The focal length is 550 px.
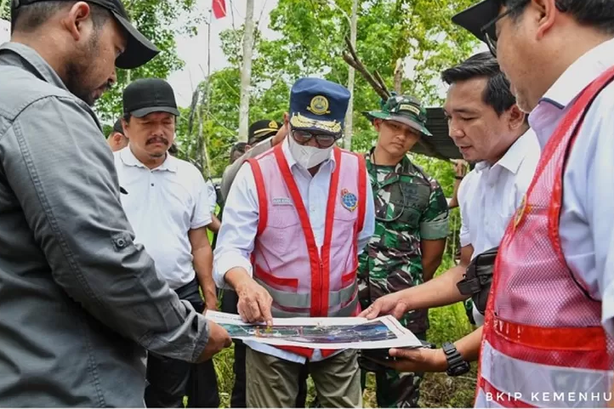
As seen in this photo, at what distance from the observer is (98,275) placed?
50.6 inches

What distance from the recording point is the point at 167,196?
333cm

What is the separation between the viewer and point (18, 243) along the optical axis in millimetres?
1279

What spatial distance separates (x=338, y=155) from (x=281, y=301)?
31.0 inches

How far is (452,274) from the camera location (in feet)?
8.06

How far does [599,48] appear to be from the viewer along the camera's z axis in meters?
1.09

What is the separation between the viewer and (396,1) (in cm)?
1429

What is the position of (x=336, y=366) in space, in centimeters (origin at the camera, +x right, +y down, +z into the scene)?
(14, 76, 260)

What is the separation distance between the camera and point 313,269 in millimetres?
2523

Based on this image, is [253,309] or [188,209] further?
[188,209]

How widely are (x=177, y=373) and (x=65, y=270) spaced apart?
2.28 m

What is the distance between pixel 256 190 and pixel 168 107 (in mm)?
1089

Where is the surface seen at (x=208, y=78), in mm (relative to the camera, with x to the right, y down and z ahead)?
(-1549, -1985, 8690)

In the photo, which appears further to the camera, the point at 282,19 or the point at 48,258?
the point at 282,19

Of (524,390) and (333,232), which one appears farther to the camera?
(333,232)

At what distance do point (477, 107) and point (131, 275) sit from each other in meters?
1.48

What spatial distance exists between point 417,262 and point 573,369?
2511 millimetres

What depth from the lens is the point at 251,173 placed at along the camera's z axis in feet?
8.48

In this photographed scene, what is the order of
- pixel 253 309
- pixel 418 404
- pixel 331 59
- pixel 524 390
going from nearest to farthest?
pixel 524 390 → pixel 253 309 → pixel 418 404 → pixel 331 59

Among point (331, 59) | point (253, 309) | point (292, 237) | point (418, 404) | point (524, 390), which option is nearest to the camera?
point (524, 390)

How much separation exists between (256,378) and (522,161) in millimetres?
1506

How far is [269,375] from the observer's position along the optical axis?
2.53m

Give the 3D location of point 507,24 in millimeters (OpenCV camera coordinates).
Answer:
(463, -416, 1273)
